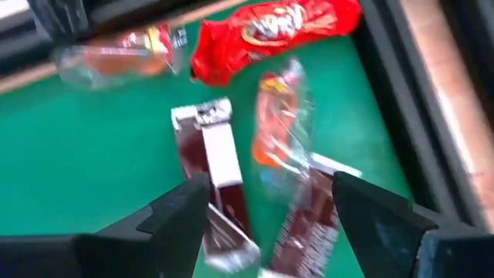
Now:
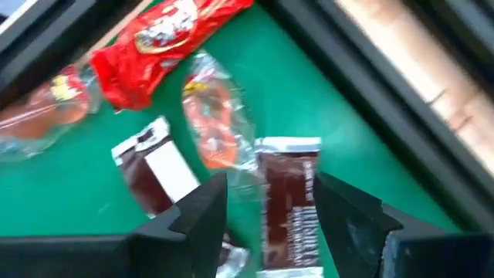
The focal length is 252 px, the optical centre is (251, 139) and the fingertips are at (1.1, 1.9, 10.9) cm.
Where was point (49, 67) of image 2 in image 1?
[147, 16]
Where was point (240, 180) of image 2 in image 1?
[282, 182]
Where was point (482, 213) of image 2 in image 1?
out of view
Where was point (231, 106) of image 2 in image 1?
[295, 114]
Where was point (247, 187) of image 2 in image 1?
[287, 189]
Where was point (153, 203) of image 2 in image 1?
[193, 171]
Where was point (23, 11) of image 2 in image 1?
out of view
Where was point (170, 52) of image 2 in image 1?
[263, 47]
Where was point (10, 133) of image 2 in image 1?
[89, 61]
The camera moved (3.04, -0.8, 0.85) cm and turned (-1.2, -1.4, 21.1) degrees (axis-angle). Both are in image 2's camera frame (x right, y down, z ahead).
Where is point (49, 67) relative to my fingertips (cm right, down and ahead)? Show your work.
Match in image 1: (147, 16)
Lens distortion: small
With the camera's turn undone = (147, 16) rotated by (1.2, 1.4, -21.1) degrees = (115, 56)
Shift in x = 115 - 49 = 66 px
Pixels from centre = 115 - 251 = -136 px
Depth = (focal length * move right - pixels from centre * move ahead) / shift = (252 * 3.04 - (-136) * 0.85) / 66 = (766.08 - (-115.6)) / 66 = 881.68 / 66 = 13.4 cm
Right of the camera: about -10.9 cm
Down from the camera: about -3.9 cm
Offset = (right, down, depth) - fingertips = (-10.9, -3.9, 13.4) - (1.1, 1.9, 10.9) = (-12.0, -5.8, 2.5) cm
Would the fingertips close on that exact spot? no
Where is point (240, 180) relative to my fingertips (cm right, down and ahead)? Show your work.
Match in image 1: (282, 182)
Lens distortion: small
With the camera's turn undone = (282, 182) rotated by (1.2, 1.4, -21.1) degrees = (301, 162)
Shift in x = 301 - 240 = 61 px
Pixels from centre = 301 - 251 = 50 px
Depth = (focal length * move right - pixels from centre * move ahead) / shift = (252 * 3.04 - 50 * 0.85) / 61 = (766.08 - 42.5) / 61 = 723.58 / 61 = 11.9 cm
Right of the camera = (x - centre x) * depth / focal length = (240 - 251) * 11.9 / 252 = -0.5 cm
Down from the camera = (y - centre y) * depth / focal length = (180 - 139) * 11.9 / 252 = 1.9 cm
Offset = (right, down, depth) - fingertips = (-0.5, 1.9, 11.9) - (1.1, 1.9, 10.9) = (-1.6, 0.0, 1.0) cm
Would the fingertips close on that exact spot? maybe
